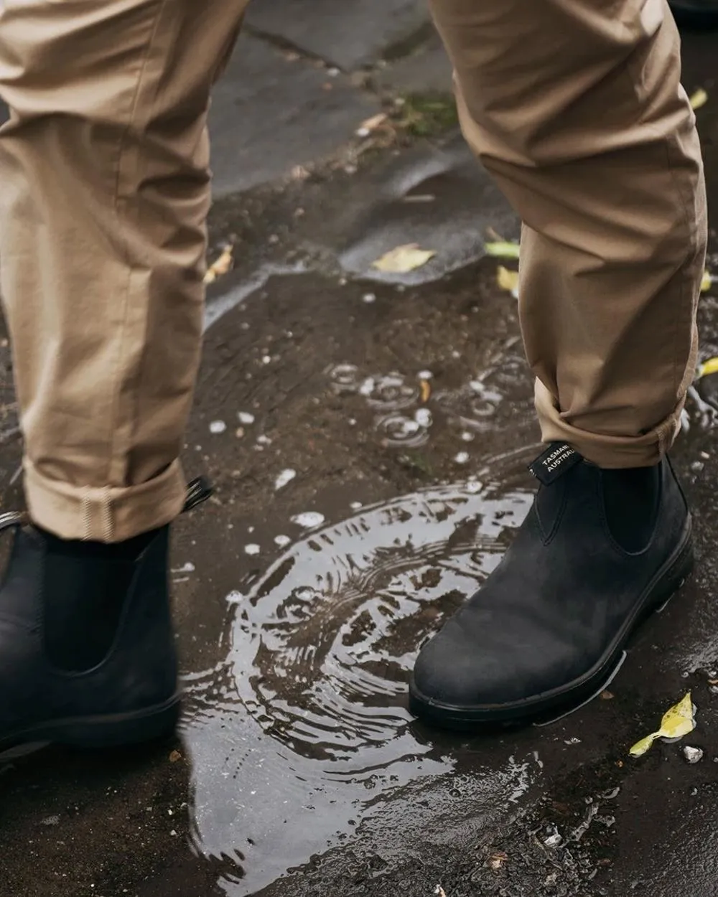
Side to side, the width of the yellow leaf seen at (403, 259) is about 3 cm.
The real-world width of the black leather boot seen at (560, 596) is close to 13 cm.
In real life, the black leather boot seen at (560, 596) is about 30 cm long.
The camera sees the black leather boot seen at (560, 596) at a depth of 154 cm.
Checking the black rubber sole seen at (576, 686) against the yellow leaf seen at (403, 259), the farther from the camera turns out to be the yellow leaf.
